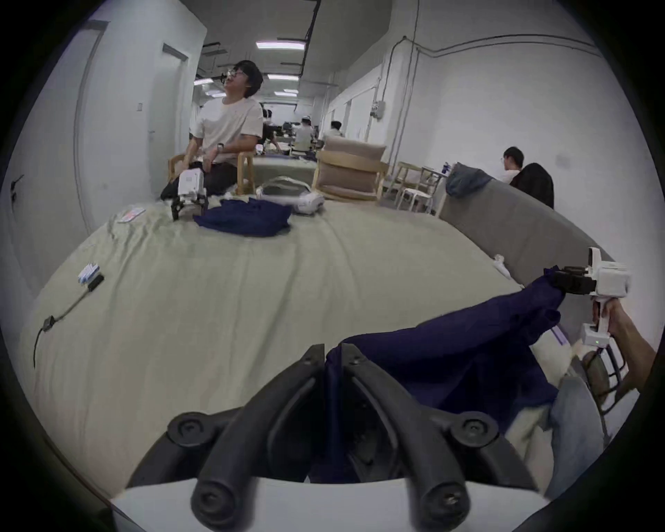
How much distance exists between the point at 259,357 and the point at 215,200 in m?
0.822

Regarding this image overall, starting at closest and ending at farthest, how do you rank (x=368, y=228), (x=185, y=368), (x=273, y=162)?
(x=185, y=368), (x=368, y=228), (x=273, y=162)

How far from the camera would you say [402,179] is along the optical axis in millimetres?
2726

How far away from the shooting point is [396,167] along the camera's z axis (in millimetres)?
3401

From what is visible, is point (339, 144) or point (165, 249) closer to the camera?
point (165, 249)

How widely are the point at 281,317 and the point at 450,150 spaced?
10.949 feet

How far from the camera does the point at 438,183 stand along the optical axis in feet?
8.404

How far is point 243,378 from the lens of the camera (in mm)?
240

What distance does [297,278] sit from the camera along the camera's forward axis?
17.43 inches

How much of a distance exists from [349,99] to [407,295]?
6.812 meters

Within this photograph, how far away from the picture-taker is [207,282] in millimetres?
381

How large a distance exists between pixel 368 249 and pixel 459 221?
0.784 metres

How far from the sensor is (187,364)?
0.229m

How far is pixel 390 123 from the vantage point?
291.2 centimetres

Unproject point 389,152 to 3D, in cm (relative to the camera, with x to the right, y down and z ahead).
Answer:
(106.7, -216.8, 324.6)

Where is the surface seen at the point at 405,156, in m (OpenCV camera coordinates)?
(1.402, -2.120, 3.255)

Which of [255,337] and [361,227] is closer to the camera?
[255,337]

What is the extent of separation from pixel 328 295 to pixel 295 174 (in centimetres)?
173.4

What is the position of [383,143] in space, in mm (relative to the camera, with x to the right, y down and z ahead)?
(951, -2306, 3163)

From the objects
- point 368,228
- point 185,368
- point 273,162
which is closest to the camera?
point 185,368

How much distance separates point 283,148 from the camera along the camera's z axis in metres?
4.307

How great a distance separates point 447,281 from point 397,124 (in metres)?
3.678
